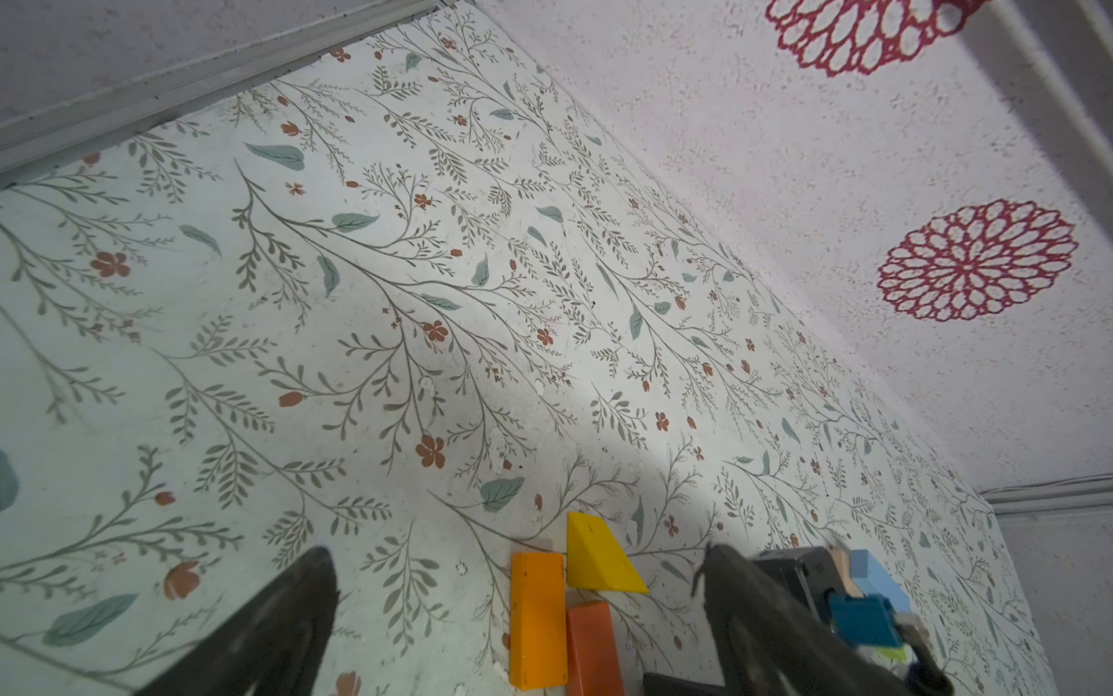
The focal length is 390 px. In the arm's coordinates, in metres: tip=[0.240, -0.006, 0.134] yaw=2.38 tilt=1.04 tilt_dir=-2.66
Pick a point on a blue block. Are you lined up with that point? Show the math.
Blue block: at (871, 578)
Where the gripper would land if lowered straight down: (393, 569)
Error right in the image ≈ 0.423 m
Error up in the image ≈ -0.009 m
Image right, in the arm's axes = (cos(yaw), sin(yaw)) = (cos(2.38), sin(2.38)) = (-0.724, 0.690)
Image up, in the arm's axes = (-sin(yaw), cos(yaw)) = (-0.690, -0.724)
Move = error right × image right + error up × image up = 0.423 × (-0.724, 0.690) + (-0.009) × (-0.690, -0.724) = (-0.300, 0.298) m
Target = tip + move = (0.240, -0.006) + (-0.300, 0.298) = (-0.060, 0.292) m
Distance to move = √((-0.300)² + 0.298²) = 0.423 m
Lined up (within 0.02 m)? 0.423 ≥ 0.02, so no
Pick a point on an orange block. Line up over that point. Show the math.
Orange block: at (539, 639)
Where the gripper would land if lowered straight down: (393, 569)
Error right in the image ≈ 0.077 m
Error up in the image ≈ -0.032 m
Image right, in the arm's axes = (cos(yaw), sin(yaw)) = (cos(2.38), sin(2.38)) = (-0.724, 0.690)
Image up, in the arm's axes = (-sin(yaw), cos(yaw)) = (-0.690, -0.724)
Move = error right × image right + error up × image up = 0.077 × (-0.724, 0.690) + (-0.032) × (-0.690, -0.724) = (-0.034, 0.076) m
Target = tip + move = (0.240, -0.006) + (-0.034, 0.076) = (0.206, 0.070) m
Distance to move = √((-0.034)² + 0.076²) = 0.083 m
Already lined up (within 0.02 m)? 0.083 ≥ 0.02, so no
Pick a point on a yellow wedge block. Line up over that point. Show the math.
Yellow wedge block: at (600, 569)
Where the gripper would land if lowered straight down: (393, 569)
Error right in the image ≈ 0.108 m
Error up in the image ≈ 0.000 m
Image right, in the arm's axes = (cos(yaw), sin(yaw)) = (cos(2.38), sin(2.38)) = (-0.724, 0.690)
Image up, in the arm's axes = (-sin(yaw), cos(yaw)) = (-0.690, -0.724)
Move = error right × image right + error up × image up = 0.108 × (-0.724, 0.690) + 0.000 × (-0.690, -0.724) = (-0.078, 0.075) m
Target = tip + move = (0.240, -0.006) + (-0.078, 0.075) = (0.162, 0.069) m
Distance to move = √((-0.078)² + 0.075²) = 0.108 m
Already lined up (within 0.02 m)? 0.108 ≥ 0.02, so no
